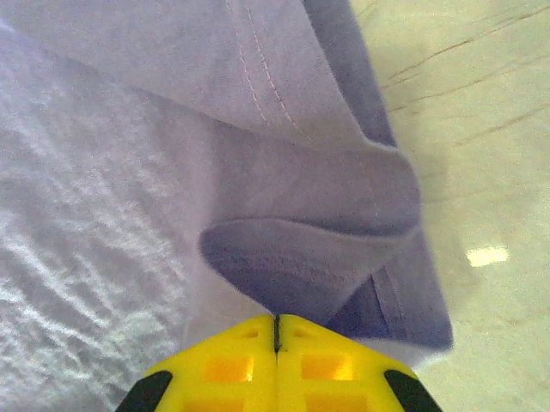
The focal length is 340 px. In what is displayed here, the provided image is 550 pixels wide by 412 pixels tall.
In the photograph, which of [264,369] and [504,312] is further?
[504,312]

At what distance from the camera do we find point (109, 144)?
13.2cm

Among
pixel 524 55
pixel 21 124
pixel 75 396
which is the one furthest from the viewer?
pixel 75 396

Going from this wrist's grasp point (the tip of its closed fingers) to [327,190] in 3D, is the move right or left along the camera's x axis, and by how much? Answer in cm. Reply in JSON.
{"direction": "right", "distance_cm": 1.8}

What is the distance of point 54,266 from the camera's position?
6.36 inches

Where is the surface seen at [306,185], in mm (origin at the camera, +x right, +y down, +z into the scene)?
(12, -7, 116)

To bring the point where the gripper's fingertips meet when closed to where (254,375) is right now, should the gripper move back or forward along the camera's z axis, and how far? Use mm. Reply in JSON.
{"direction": "back", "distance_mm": 30}

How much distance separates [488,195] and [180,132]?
105mm

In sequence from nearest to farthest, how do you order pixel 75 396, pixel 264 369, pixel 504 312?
1. pixel 264 369
2. pixel 504 312
3. pixel 75 396

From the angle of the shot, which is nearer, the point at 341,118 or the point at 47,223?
the point at 341,118

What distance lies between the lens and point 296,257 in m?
0.119

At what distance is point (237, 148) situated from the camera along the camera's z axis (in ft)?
0.390

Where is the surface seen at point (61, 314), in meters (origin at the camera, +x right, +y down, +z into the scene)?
(-0.108, 0.055, 0.172)

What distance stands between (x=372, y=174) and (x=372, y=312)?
0.162ft

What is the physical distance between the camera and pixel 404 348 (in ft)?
0.394

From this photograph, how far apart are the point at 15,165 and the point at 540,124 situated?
0.196 m

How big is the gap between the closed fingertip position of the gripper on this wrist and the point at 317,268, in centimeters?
3.2

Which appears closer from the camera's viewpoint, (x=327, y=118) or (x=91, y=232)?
(x=327, y=118)

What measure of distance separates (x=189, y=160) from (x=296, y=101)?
0.048 m

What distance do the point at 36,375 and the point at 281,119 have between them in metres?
0.209

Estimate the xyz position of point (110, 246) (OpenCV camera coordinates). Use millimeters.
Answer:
(-71, 18, 149)

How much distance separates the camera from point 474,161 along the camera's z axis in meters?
0.101

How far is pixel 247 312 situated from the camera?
136 mm

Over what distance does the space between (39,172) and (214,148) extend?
0.084 m

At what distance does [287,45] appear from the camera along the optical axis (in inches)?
3.85

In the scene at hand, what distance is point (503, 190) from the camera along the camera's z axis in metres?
0.102

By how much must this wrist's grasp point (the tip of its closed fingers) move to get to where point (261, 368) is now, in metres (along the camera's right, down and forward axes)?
(-0.003, -0.004, -0.028)
